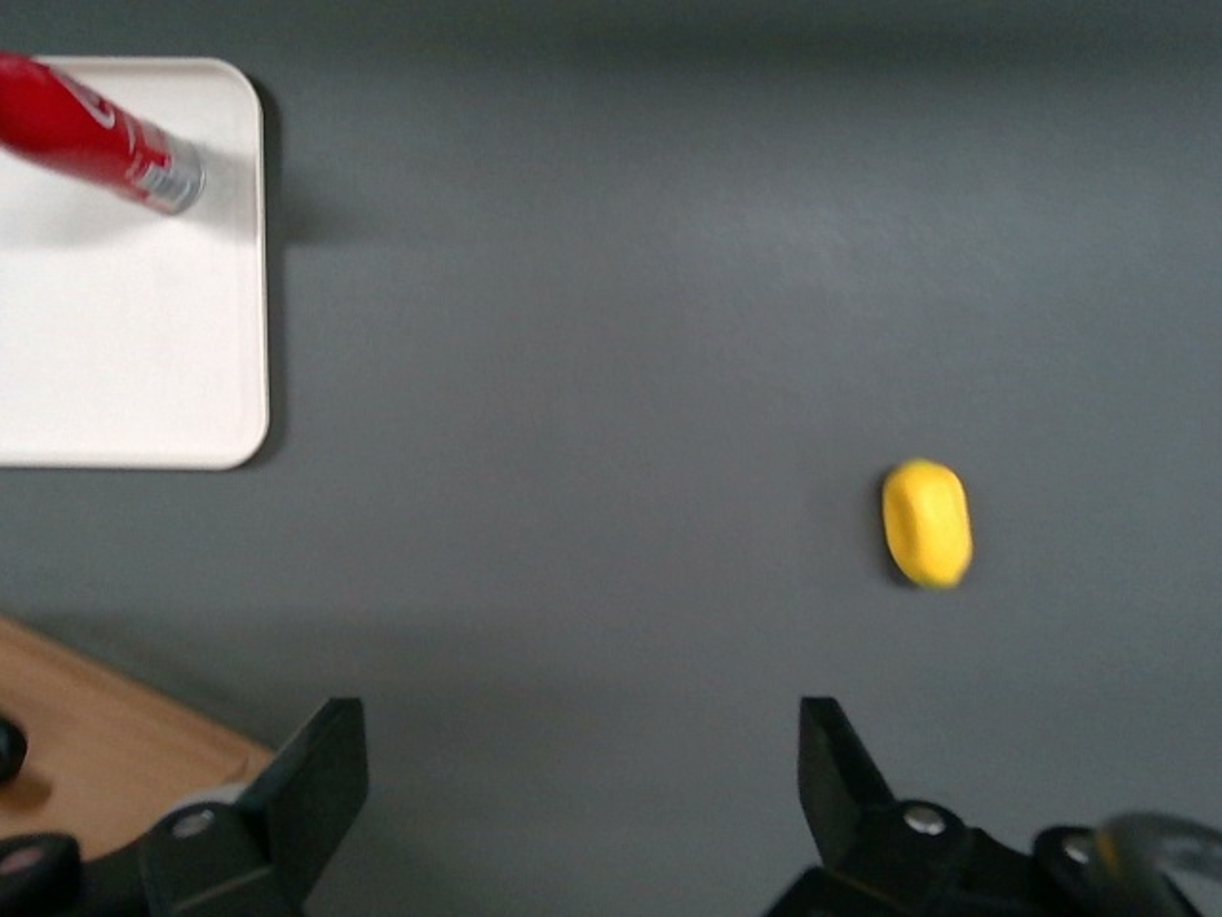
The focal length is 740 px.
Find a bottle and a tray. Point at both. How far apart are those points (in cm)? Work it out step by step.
Bottle: at (58, 123), depth ≈ 37.5 cm
Tray: at (134, 306), depth ≈ 49.8 cm
Offset across the image ≈ 8.1 cm
Depth offset = 49.8 - 37.5 = 12.3 cm
Distance = sqrt(offset across the image^2 + depth offset^2) = sqrt(8.1^2 + 12.3^2) = 14.7 cm
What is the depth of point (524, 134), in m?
0.49
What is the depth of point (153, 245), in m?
0.50
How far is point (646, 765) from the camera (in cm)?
51.7
